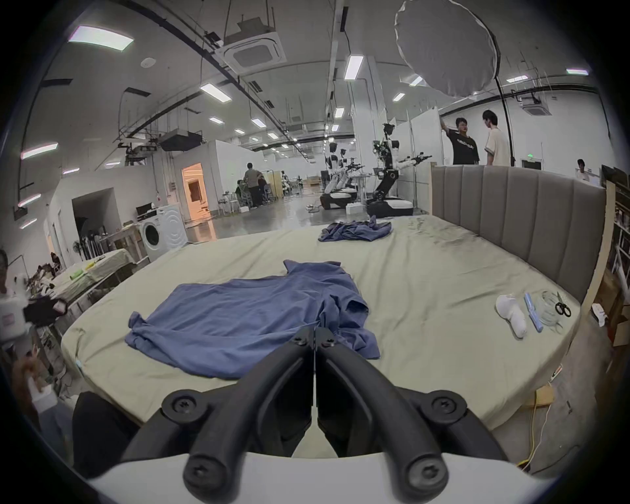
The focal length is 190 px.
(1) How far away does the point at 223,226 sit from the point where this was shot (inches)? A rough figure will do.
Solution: About 172 inches from the camera.
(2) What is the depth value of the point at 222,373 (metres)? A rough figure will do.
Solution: That's 0.26 metres.
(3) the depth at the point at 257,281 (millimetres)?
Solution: Roughly 575 millimetres.
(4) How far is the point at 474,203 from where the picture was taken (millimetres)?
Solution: About 684 millimetres from the camera.
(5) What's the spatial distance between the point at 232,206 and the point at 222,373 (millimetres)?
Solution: approx 6894 millimetres
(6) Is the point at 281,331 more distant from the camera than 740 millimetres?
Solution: No
